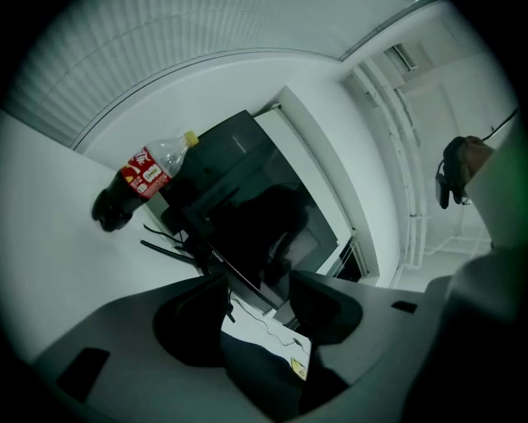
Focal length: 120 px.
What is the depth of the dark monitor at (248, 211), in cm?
37.9
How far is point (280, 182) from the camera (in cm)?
39.0
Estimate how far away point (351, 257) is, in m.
1.211
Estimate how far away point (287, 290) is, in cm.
40.4
